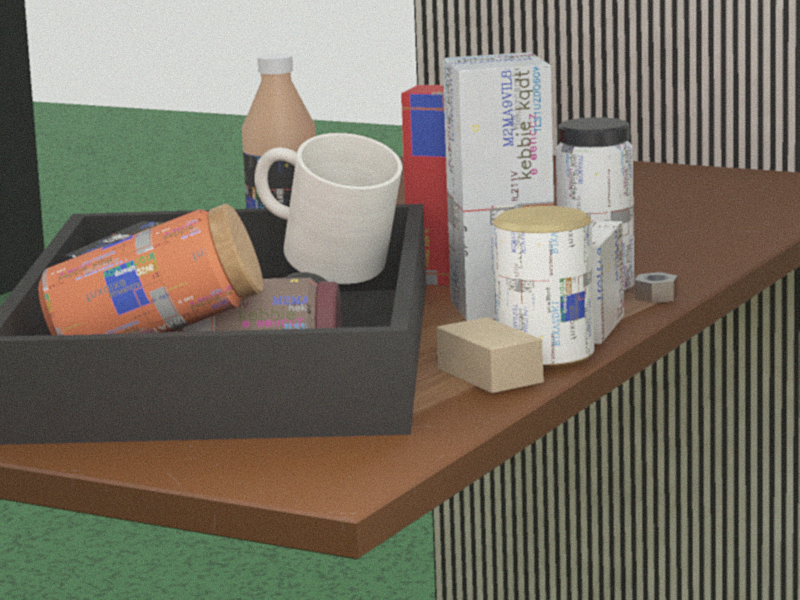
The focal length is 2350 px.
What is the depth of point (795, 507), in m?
2.514
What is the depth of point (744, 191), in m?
2.341
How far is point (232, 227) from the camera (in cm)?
164.9
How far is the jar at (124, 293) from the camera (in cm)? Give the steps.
Real span ≈ 15.5 cm
Edge pixels: (47, 323), (252, 245)
Apparent span = √((252 − 47)² + (323 − 245)²) = 219 px
Depth = focal length × real span / apparent span = 2350 × 15.5 / 219 = 166.3 cm
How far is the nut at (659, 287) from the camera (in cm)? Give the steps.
Real span ≈ 3.4 cm
Edge pixels: (635, 287), (676, 287)
Apparent span = 676 − 635 = 41 px
Depth = focal length × real span / apparent span = 2350 × 3.4 / 41 = 194.9 cm
